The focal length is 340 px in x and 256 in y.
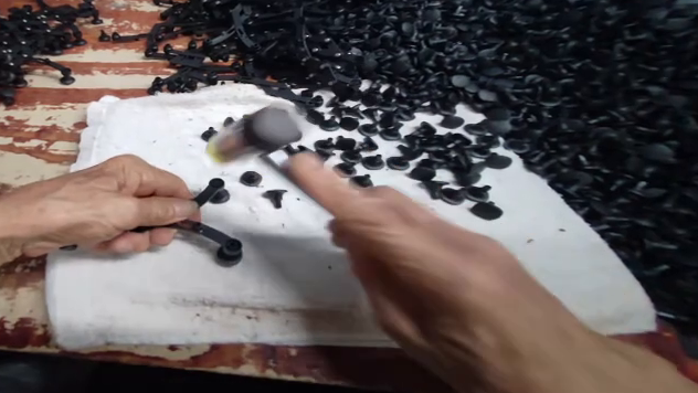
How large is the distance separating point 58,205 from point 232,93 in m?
0.208

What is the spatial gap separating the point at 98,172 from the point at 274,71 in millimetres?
260

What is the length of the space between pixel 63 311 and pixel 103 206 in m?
0.106

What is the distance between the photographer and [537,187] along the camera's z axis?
0.334 m

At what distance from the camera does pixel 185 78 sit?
30.5 cm

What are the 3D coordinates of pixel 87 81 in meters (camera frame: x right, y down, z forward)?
(-0.260, -0.151, 0.277)

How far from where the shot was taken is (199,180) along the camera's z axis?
24.9 cm

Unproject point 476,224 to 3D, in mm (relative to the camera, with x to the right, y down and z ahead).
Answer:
(77, 20, 304)

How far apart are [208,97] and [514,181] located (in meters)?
0.250

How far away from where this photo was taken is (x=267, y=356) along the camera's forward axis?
234mm

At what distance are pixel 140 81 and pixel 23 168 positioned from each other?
16.8cm

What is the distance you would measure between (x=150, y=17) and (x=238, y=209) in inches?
14.80

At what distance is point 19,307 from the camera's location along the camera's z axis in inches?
7.39

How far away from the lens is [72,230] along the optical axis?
0.137 metres

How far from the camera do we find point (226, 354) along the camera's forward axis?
226mm

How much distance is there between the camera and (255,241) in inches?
9.66

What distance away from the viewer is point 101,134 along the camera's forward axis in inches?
9.33

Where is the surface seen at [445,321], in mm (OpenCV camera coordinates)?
(27, 54, 161)
